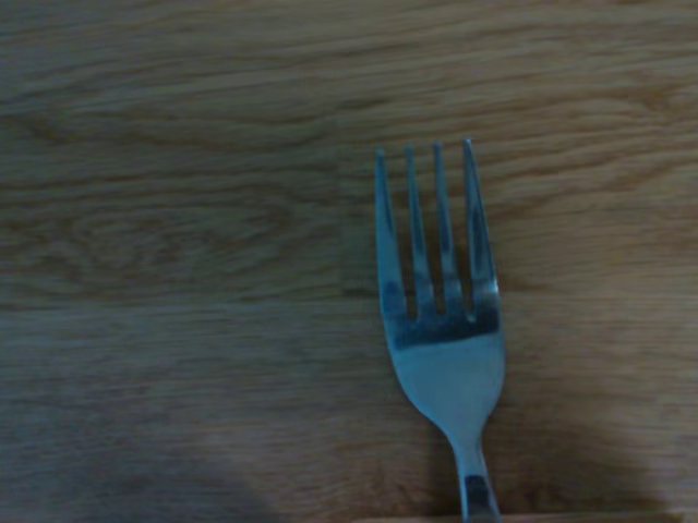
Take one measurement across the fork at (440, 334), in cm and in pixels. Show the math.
True size ≈ 2.6 cm
Edge pixels: (388, 341), (500, 328)
Size in the image = sqrt((500 - 388)^2 + (341 - 328)^2) = 113 px
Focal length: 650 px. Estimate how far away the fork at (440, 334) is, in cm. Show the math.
Depth = focal length * true size / size in the image = 650 * 2.6 / 113 = 15.0 cm
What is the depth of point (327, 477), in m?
0.151
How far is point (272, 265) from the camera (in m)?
0.161
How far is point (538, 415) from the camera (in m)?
0.152
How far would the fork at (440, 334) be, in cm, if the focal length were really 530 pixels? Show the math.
Depth = focal length * true size / size in the image = 530 * 2.6 / 113 = 12.2 cm
